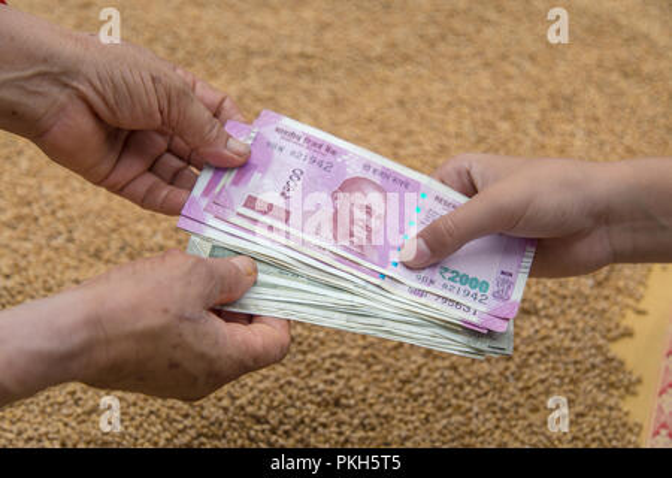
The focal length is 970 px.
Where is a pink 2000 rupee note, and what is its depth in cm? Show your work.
Location: (383, 224)
Edge pixels: (227, 126), (523, 284)
Size in the image = sqrt((523 - 227)^2 + (284 - 126)^2) = 336 px
Physical size: about 16.8 cm
Depth = focal length * physical size / size in the image = 970 * 16.8 / 336 = 48.5 cm
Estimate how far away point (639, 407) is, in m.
0.581
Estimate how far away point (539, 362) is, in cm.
58.3
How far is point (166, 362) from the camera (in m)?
0.415
